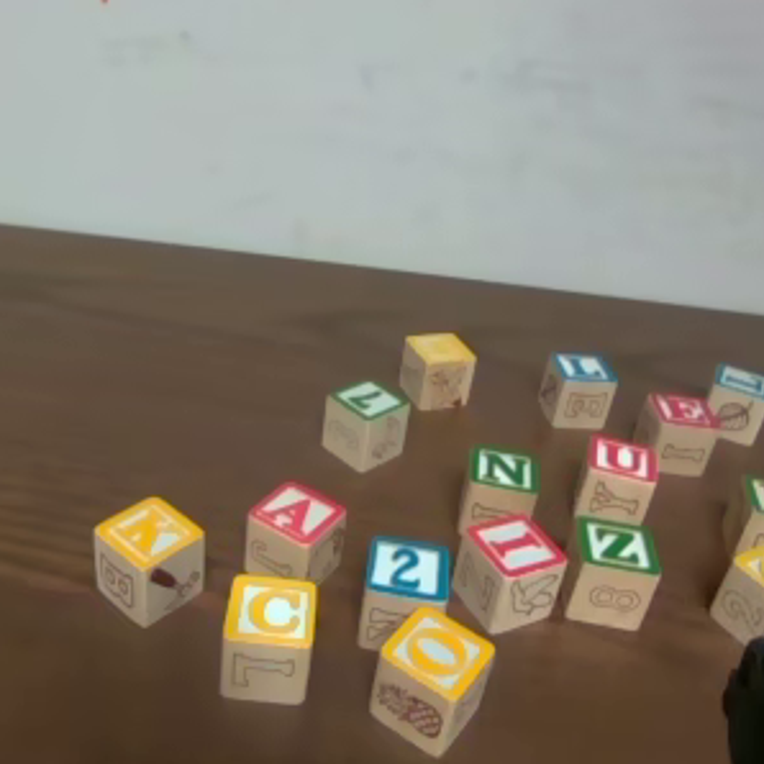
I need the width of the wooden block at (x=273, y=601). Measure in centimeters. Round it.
3 centimeters
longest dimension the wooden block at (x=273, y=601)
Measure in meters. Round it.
0.04 meters
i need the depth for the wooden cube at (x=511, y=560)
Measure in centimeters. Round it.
31 centimeters
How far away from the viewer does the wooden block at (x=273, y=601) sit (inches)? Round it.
11 inches
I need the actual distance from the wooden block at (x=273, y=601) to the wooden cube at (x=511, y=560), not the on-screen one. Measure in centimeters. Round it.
9 centimeters
